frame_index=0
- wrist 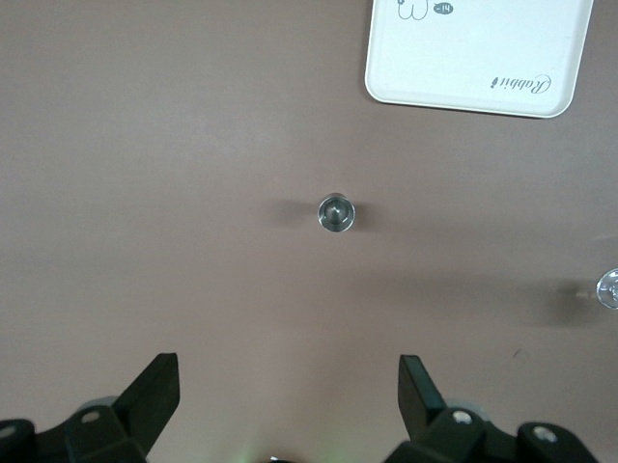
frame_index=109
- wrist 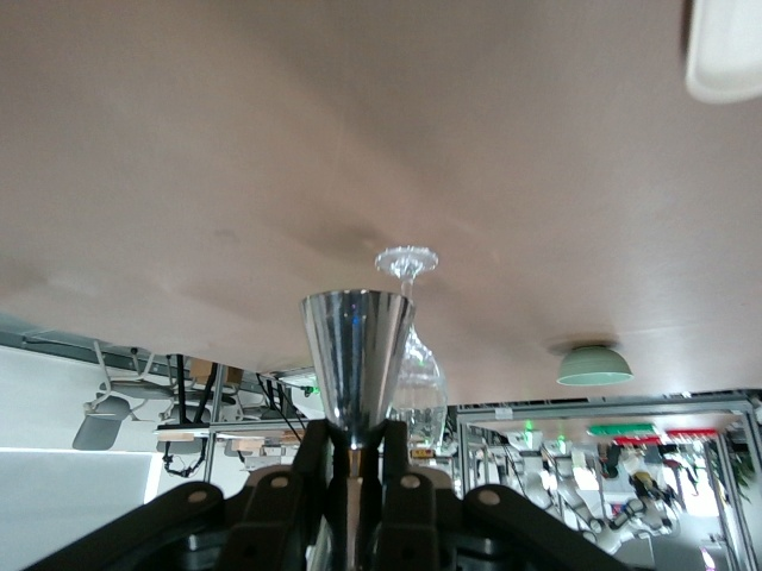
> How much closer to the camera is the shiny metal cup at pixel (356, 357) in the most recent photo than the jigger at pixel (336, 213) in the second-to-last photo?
0.341 meters
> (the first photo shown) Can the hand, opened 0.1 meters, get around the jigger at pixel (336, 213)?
Yes
